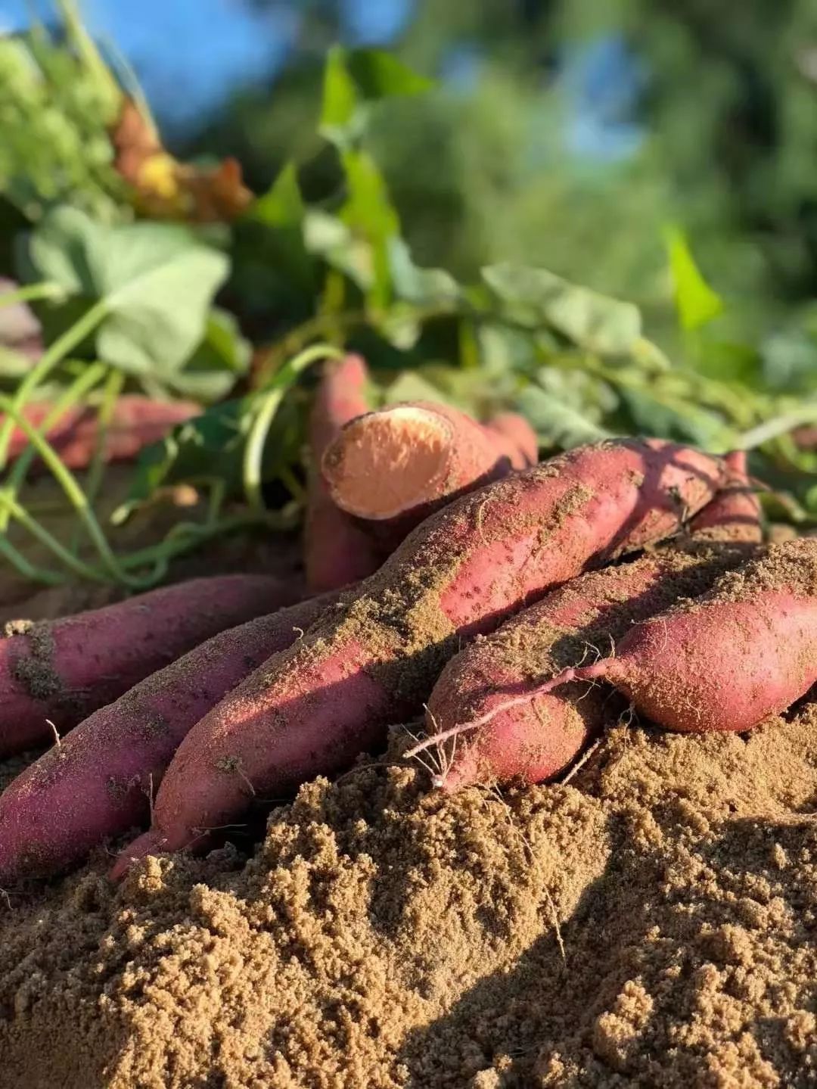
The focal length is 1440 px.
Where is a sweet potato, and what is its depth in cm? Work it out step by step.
Location: (421, 623)
Edge pixels: (116, 867), (669, 444)
Apparent size = sqrt((669 - 116)^2 + (867 - 444)^2) = 696 px
Real size: about 21.1 cm
Depth = focal length * real size / apparent size = 1440 * 21.1 / 696 = 43.7 cm
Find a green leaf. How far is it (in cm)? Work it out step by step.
Location: (133, 285)
Edge pixels: (41, 222), (203, 334)
Apparent size = sqrt((203 - 41)^2 + (334 - 222)^2) = 197 px
Real size: about 8.5 cm
Depth = focal length * real size / apparent size = 1440 * 8.5 / 197 = 62.1 cm
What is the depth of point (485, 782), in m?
0.411
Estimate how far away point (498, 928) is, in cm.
39.6
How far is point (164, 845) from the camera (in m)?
0.418
